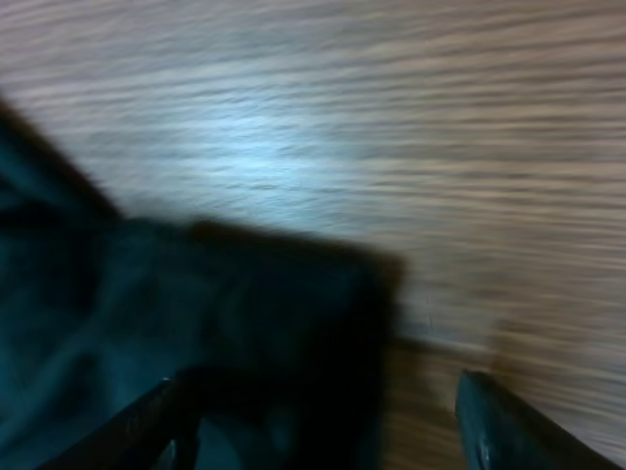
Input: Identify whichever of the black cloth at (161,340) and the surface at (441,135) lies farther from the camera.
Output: black cloth at (161,340)
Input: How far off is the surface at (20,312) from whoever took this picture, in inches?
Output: 6.3
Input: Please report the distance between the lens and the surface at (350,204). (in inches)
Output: 4.3
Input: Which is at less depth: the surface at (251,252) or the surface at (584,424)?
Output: surface at (584,424)
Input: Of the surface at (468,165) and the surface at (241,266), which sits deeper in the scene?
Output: surface at (241,266)
